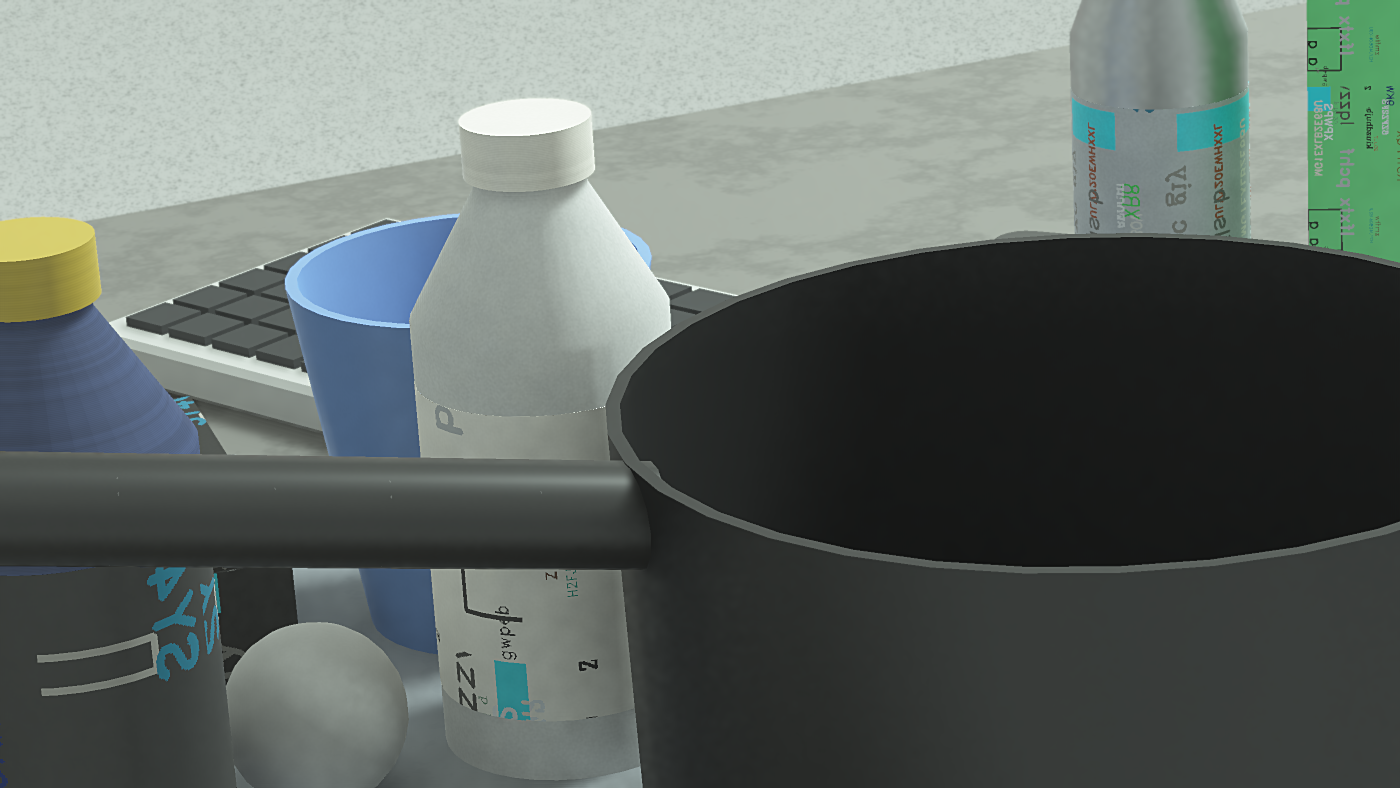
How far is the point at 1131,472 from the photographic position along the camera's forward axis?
3.067 ft

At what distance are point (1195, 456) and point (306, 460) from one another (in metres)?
0.24

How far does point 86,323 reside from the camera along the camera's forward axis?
0.83 metres

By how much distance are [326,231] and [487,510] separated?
569 mm

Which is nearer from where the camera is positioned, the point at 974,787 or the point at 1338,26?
the point at 974,787

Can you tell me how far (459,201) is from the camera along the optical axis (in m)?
1.36

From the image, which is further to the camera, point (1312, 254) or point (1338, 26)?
point (1338, 26)

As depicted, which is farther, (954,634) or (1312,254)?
(1312,254)

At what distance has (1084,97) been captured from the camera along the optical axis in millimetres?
1107

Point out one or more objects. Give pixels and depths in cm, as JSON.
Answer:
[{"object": "ball", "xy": [316, 709], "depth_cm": 90.2}]

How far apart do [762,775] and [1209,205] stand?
369 mm

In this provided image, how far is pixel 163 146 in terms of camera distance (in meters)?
4.83

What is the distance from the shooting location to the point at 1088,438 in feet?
3.06

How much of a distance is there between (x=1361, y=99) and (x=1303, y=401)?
185 millimetres

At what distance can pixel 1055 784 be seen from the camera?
0.75 meters

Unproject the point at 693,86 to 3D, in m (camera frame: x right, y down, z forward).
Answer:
(-0.008, -0.377, 4.939)

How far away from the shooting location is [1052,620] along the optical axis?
0.74m

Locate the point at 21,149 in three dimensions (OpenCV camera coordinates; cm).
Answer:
(-81.6, -29.4, 485.1)
